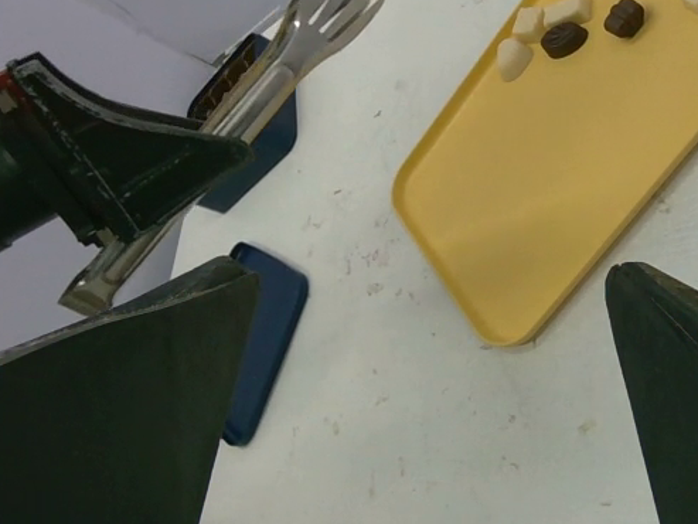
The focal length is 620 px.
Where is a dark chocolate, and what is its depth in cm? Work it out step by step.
Location: (562, 40)
Edges: (544, 49), (585, 28)
Span in the image = √((585 − 544)² + (49 − 28)²) = 46 px
True span ≈ 3.3 cm
Depth = focal length × true span ÷ span in the image = 620 × 3.3 ÷ 46 = 44.5 cm
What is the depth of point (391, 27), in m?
0.687
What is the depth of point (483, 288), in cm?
45.8
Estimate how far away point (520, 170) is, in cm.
47.2
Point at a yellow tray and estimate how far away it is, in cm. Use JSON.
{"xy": [542, 160], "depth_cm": 45.8}
